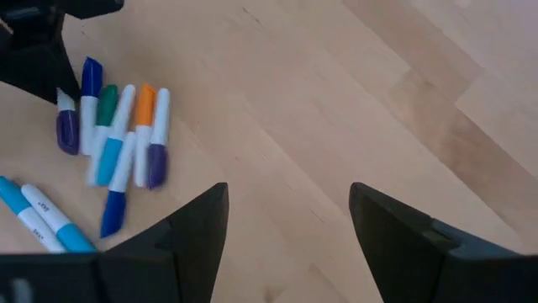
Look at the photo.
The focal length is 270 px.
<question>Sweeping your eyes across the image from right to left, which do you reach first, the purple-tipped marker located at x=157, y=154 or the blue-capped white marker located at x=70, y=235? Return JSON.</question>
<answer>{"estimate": "the purple-tipped marker"}</answer>
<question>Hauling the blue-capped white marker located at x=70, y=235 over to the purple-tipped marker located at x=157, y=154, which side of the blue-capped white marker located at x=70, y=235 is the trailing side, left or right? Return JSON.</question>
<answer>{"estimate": "left"}</answer>
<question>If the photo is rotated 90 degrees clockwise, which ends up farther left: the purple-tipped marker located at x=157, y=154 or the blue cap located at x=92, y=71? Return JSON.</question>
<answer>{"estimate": "the purple-tipped marker"}</answer>
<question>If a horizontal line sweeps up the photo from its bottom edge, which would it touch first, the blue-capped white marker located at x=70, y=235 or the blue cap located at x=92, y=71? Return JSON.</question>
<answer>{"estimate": "the blue-capped white marker"}</answer>
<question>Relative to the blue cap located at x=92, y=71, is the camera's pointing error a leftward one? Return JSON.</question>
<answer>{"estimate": "no"}</answer>
